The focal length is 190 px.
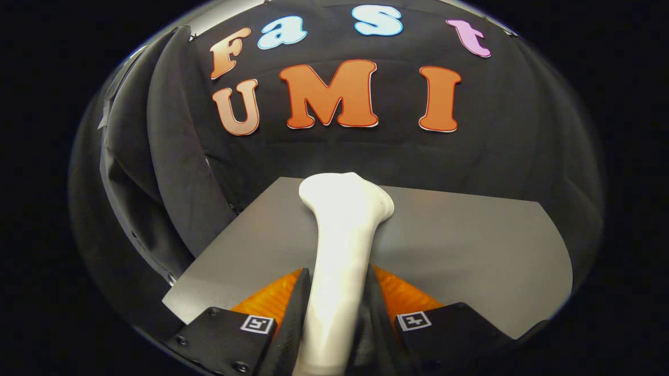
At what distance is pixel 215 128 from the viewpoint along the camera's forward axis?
2.809 ft

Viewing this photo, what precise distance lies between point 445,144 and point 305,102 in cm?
62.3

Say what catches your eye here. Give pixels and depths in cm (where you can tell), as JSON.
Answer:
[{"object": "white garment steamer", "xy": [340, 247]}, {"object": "grey table", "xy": [469, 240], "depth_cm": 20.1}, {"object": "black cloth wall", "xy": [479, 162], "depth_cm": 66.5}]

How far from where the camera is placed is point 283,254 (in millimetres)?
201

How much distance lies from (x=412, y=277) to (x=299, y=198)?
0.222 m

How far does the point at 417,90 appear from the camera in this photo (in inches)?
22.86

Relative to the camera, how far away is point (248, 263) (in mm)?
188

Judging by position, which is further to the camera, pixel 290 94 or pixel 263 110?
pixel 263 110

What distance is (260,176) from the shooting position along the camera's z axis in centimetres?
98.2

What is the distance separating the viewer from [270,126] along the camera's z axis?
0.792m

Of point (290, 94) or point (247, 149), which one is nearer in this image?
point (290, 94)

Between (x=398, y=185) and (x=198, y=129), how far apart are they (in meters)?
1.222

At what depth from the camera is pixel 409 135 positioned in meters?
0.698

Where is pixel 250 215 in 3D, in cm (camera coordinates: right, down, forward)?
(-13.3, 4.9, 27.2)

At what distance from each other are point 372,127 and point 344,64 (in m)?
0.326

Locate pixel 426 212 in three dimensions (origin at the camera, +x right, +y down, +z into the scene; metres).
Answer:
(0.143, 0.042, 0.261)

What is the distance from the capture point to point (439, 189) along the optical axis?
79.9 cm

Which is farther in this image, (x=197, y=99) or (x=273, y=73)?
(x=197, y=99)
